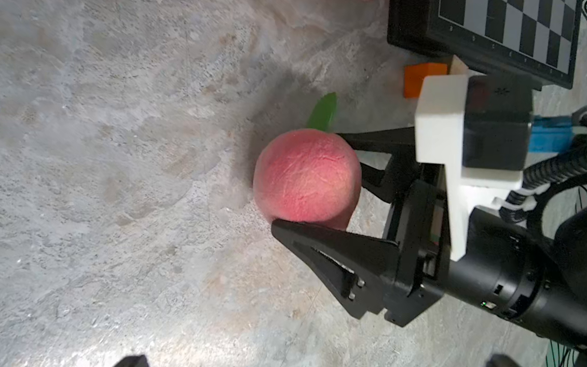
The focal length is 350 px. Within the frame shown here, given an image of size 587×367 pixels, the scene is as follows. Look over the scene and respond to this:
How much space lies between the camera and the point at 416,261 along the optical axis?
0.658 feet

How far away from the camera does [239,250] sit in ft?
0.870

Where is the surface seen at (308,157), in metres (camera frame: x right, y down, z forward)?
(0.010, -0.016, 0.227)

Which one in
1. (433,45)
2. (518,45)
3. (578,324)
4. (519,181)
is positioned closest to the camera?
(519,181)

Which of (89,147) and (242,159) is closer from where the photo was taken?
(89,147)

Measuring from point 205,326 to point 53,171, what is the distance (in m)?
0.139

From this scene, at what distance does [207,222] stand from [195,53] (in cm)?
10.7

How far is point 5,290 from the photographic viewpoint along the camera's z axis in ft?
0.644

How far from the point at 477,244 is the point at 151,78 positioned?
222 mm

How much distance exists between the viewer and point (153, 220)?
229 mm

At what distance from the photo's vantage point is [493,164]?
16.1 cm

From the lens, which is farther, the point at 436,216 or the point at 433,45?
the point at 433,45

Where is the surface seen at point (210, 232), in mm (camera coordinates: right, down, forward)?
(-57, 32, 251)

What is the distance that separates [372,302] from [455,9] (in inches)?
10.23

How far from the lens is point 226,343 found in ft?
0.886

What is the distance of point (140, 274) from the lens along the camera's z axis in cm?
23.2

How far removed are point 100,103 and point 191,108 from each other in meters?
0.052

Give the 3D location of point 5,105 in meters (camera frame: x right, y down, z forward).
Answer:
(-0.144, -0.037, 0.183)

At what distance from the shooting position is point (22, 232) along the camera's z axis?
0.646ft

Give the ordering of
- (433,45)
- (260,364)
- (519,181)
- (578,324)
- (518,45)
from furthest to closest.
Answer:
(518,45) > (433,45) > (260,364) > (578,324) > (519,181)

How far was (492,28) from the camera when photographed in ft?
1.151

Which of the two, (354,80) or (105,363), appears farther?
(354,80)

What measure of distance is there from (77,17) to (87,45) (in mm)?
14
